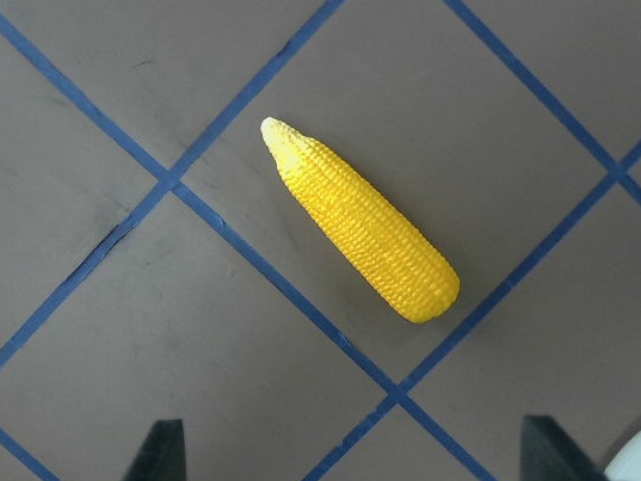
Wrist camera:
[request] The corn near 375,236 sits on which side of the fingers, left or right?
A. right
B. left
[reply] A. right
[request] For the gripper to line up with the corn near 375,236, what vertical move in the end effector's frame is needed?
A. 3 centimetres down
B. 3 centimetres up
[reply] B. 3 centimetres up
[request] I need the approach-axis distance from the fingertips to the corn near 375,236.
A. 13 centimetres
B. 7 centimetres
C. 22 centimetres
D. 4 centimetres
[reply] C. 22 centimetres
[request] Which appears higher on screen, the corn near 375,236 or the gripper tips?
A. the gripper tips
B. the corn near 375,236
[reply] B. the corn near 375,236
